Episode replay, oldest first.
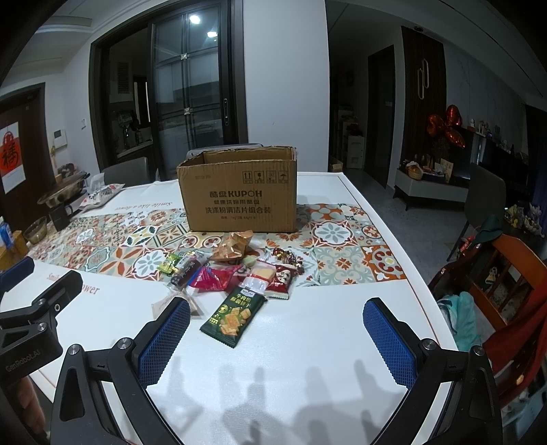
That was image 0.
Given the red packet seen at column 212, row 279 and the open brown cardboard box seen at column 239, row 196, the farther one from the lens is the open brown cardboard box.
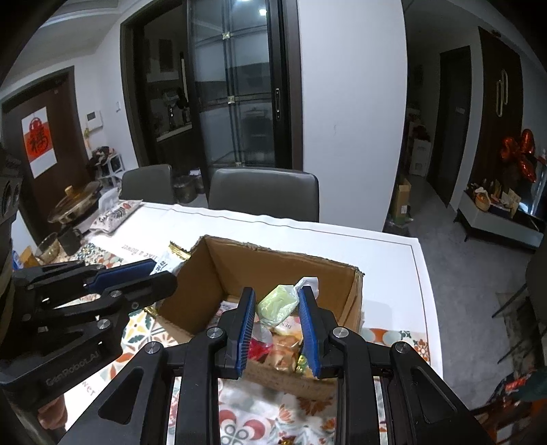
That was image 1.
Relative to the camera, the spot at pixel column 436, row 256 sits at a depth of five feet.
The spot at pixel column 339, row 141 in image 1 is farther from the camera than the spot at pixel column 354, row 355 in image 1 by three feet.
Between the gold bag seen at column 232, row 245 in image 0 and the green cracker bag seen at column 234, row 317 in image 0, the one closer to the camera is the green cracker bag.
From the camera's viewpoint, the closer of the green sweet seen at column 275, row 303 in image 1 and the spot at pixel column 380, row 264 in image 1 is the green sweet seen at column 275, row 303 in image 1.
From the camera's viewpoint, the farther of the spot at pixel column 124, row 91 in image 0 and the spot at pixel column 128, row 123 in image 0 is the spot at pixel column 128, row 123 in image 0.
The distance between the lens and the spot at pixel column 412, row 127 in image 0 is six feet.
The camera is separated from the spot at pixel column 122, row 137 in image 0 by seven feet.
